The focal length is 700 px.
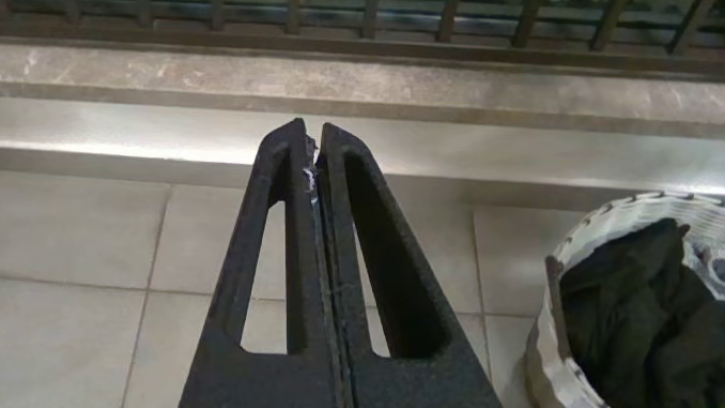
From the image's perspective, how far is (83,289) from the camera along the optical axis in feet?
3.986

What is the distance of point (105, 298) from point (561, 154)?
0.857 meters

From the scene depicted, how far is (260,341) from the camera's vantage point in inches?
46.96

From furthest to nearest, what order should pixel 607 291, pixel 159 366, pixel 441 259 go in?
pixel 441 259 → pixel 159 366 → pixel 607 291

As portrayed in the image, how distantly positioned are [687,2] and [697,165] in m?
0.302

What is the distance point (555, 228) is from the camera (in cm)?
141.1

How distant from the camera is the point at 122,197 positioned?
4.384 feet

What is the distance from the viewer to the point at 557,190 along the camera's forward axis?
139.1 centimetres

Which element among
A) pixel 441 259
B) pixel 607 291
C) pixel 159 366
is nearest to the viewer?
pixel 607 291

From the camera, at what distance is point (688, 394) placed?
35.99 inches

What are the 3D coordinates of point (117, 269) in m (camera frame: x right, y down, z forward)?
(-0.451, 0.119, 1.246)

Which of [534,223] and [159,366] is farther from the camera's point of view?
[534,223]

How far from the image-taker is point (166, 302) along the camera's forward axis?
1224mm

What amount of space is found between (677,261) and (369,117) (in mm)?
497

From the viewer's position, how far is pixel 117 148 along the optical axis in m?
1.297

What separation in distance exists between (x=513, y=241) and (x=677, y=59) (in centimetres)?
41.3

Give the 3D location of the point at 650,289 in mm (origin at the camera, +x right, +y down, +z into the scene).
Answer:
(372, 110, 996)

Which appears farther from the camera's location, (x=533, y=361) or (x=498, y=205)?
(x=498, y=205)

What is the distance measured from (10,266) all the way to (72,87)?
0.361m

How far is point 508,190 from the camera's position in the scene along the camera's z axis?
1383mm

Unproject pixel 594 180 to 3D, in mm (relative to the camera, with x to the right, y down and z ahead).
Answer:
(421, -48, 1381)

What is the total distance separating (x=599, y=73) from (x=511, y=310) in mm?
432

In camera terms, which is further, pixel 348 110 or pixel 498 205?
pixel 498 205
